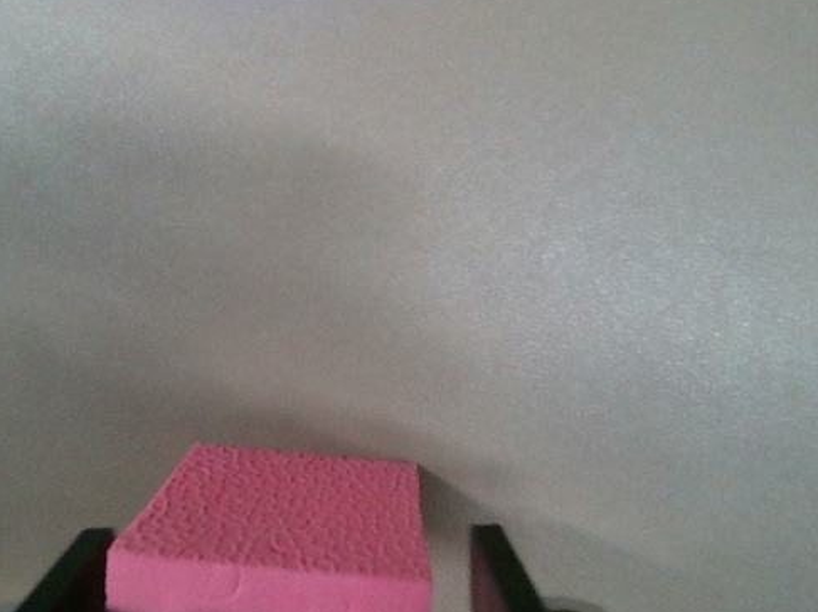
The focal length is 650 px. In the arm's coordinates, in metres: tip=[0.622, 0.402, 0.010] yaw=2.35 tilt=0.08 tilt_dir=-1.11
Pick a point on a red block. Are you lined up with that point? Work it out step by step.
Red block: at (270, 577)
Where the gripper would land: (294, 538)
Offset right in the image ≈ 0.002 m
Offset up in the image ≈ 0.016 m (as if seen from straight overhead; perspective puts the point's pixel below the landing spot)
Image right, in the arm's axes = (cos(yaw), sin(yaw)) = (cos(2.35), sin(2.35)) = (-0.703, 0.711)
Image up, in the arm's axes = (-sin(yaw), cos(yaw)) = (-0.711, -0.703)
Move = offset right × image right + offset up × image up = 0.002 × (-0.703, 0.711) + 0.016 × (-0.711, -0.703) = (-0.013, -0.010) m
Goal = tip + move = (0.622, 0.402) + (-0.013, -0.010) = (0.609, 0.392) m
Length of the move = √((-0.013)² + (-0.010)²) = 0.016 m
Lined up (within 0.02 m)? 0.016 < 0.02, so yes
